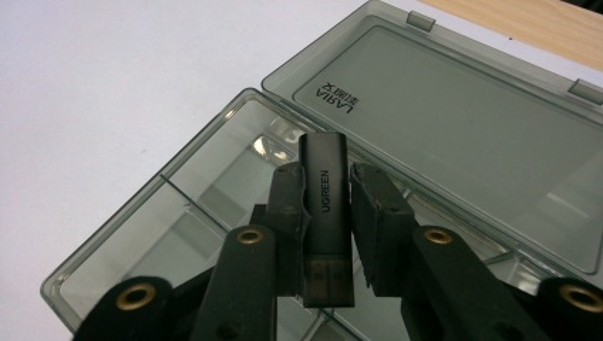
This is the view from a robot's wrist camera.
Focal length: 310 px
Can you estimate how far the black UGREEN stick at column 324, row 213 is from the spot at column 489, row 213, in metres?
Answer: 0.124 m.
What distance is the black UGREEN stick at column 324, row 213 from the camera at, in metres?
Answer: 0.088 m.
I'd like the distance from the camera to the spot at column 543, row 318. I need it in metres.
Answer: 0.057 m.
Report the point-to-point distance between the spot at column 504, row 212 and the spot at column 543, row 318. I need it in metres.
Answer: 0.127 m.
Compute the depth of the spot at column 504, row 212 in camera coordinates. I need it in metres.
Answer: 0.166 m.
